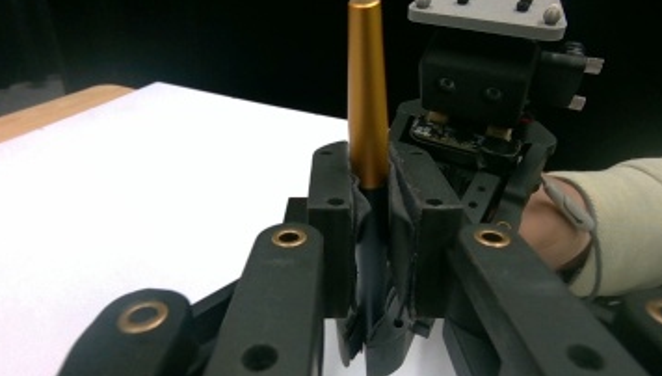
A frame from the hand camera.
Compute the norm of the vector from point [361, 224] to the gold barrel at [367, 90].
A) 0.4 inches B) 2.3 inches C) 1.3 inches D) 0.7 inches
C
how far away is point [361, 224] from the camera in this shot
A) 3.8 inches B) 1.8 inches
A
Work out which of point [536, 6] and point [26, 60] is closer to the camera.
A) point [26, 60] B) point [536, 6]
B
How far are point [26, 60] and point [23, 94] from each other?
A) 11.0 inches B) 7.0 inches
B
